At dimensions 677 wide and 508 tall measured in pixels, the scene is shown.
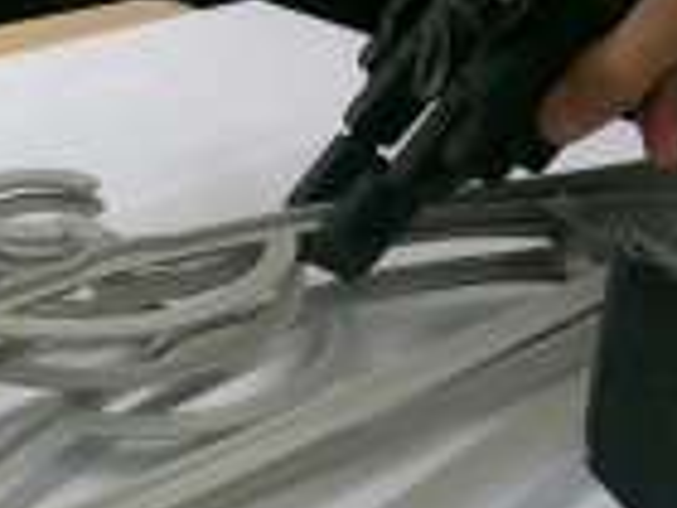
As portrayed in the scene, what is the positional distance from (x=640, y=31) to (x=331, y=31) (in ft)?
1.311

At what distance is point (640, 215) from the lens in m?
0.386

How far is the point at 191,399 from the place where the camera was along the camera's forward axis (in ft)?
1.056

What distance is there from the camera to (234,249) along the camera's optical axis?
343mm

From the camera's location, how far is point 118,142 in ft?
1.606

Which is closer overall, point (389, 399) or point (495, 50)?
point (389, 399)

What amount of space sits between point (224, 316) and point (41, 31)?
417 mm

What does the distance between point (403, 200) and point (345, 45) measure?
344 millimetres

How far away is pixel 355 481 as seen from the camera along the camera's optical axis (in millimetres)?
311

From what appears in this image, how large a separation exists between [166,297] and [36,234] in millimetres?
56

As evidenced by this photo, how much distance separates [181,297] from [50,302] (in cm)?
4.4

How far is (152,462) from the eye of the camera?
29.9 cm

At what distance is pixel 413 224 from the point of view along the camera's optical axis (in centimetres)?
37.2

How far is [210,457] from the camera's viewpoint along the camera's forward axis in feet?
0.791

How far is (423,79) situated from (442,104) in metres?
0.015

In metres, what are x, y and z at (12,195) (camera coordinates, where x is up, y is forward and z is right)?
(0.021, 0.373, -0.120)

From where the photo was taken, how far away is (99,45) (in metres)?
0.602

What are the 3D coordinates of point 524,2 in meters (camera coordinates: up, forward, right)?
(0.071, 0.311, 0.051)

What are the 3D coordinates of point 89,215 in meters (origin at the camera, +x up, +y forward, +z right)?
(0.015, 0.389, -0.095)
